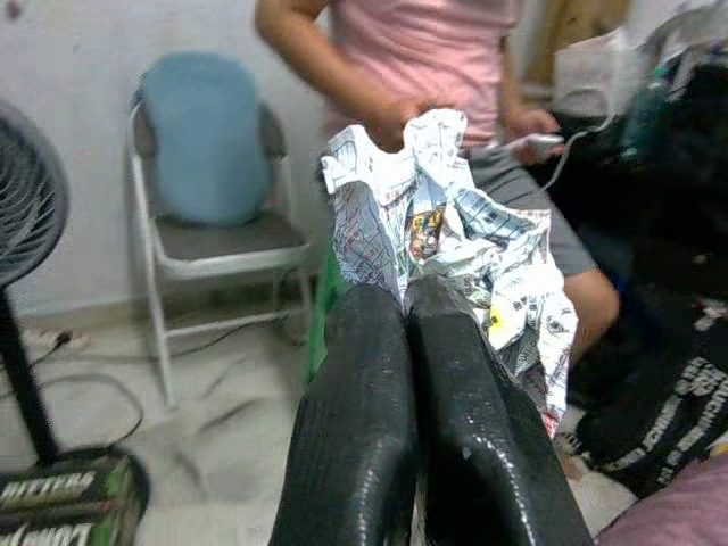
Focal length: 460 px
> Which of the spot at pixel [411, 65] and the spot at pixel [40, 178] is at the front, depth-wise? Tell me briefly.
Should be the spot at pixel [40, 178].
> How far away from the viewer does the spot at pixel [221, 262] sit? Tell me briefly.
Maybe 43 inches.
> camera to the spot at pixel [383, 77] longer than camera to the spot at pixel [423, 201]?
yep
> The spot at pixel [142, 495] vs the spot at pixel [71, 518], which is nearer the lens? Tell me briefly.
The spot at pixel [71, 518], it seems.
